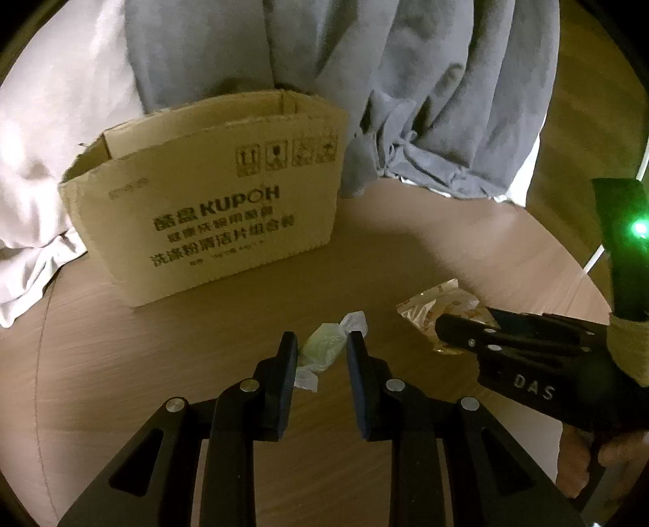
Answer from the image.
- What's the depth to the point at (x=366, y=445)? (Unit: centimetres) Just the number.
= 14.7
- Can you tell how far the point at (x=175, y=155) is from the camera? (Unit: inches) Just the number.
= 5.0
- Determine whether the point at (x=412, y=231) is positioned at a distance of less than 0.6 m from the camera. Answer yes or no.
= Yes
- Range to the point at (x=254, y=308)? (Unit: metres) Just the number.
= 0.218
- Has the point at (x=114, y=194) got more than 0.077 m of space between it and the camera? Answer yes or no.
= Yes
